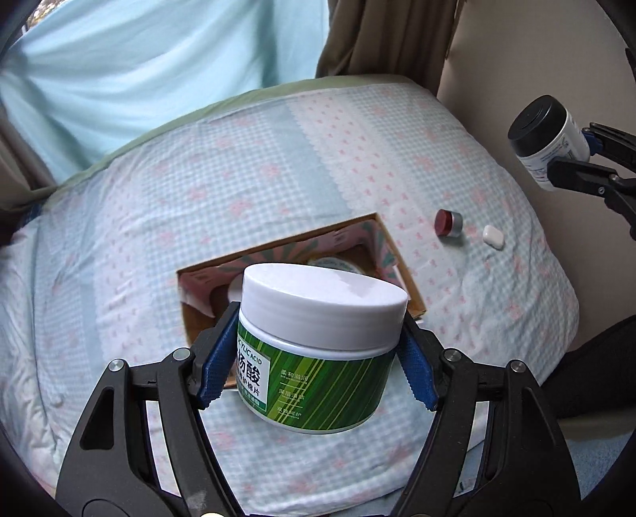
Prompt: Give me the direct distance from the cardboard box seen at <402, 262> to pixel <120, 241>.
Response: Somewhere around 56.8 centimetres.

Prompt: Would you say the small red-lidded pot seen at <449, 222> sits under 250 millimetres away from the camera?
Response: No

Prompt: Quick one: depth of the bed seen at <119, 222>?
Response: It's about 43.4 centimetres away.

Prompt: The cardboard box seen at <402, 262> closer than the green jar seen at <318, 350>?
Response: No

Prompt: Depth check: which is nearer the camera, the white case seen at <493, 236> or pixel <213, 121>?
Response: The white case seen at <493, 236> is closer.

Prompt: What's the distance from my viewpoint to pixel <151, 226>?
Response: I'd say 43.3 centimetres.

